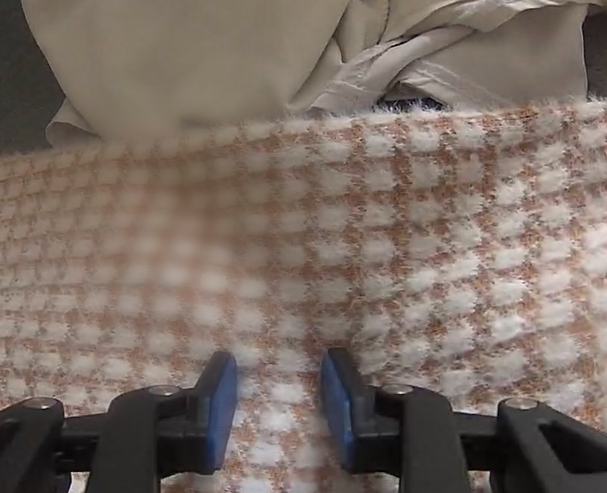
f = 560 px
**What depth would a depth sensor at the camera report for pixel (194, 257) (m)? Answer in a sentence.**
Along the camera's viewing axis, pixel (194, 257) is 0.159 m out.

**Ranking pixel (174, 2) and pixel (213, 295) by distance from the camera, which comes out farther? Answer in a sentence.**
Given pixel (174, 2) and pixel (213, 295), the farther one from the lens is pixel (174, 2).

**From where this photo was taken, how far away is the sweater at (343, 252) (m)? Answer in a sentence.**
The scene depth at the sweater at (343, 252) is 0.147 m.

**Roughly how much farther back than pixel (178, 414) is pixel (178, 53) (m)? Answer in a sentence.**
Pixel (178, 53) sits deeper in the scene than pixel (178, 414), by 0.111 m.

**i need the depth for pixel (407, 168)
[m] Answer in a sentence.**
Along the camera's viewing axis, pixel (407, 168) is 0.143 m out.

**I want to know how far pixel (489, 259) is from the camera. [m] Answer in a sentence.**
Pixel (489, 259) sits 0.135 m from the camera.

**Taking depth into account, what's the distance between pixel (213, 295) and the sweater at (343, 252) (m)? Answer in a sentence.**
The Euclidean distance from pixel (213, 295) to the sweater at (343, 252) measures 0.037 m.

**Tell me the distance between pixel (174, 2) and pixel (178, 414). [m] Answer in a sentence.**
The distance of pixel (174, 2) from pixel (178, 414) is about 0.175 m.

